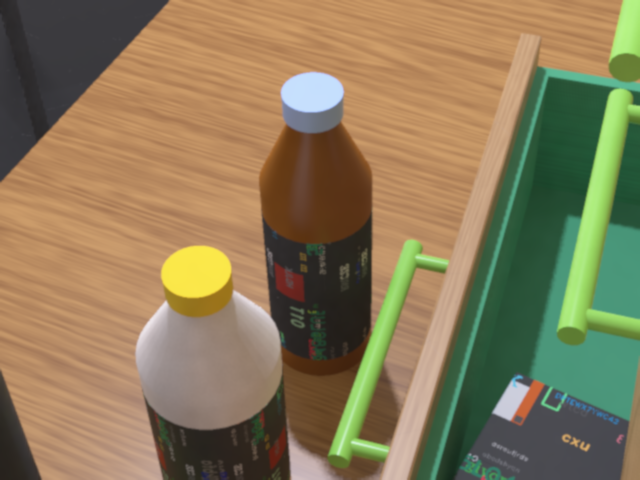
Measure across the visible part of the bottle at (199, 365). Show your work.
Physical size ≈ 6.5 cm
Opposite edges: (138, 371), (281, 359)
Size in the image = sqrt((281 - 138)^2 + (371 - 359)^2) = 144 px
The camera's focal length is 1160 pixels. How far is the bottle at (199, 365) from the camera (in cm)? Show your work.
Depth = focal length * physical size / size in the image = 1160 * 6.5 / 144 = 52.4 cm
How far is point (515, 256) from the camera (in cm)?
71.4
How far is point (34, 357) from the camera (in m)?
0.687
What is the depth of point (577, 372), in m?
0.652
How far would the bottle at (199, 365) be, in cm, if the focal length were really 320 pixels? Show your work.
Depth = focal length * physical size / size in the image = 320 * 6.5 / 144 = 14.4 cm
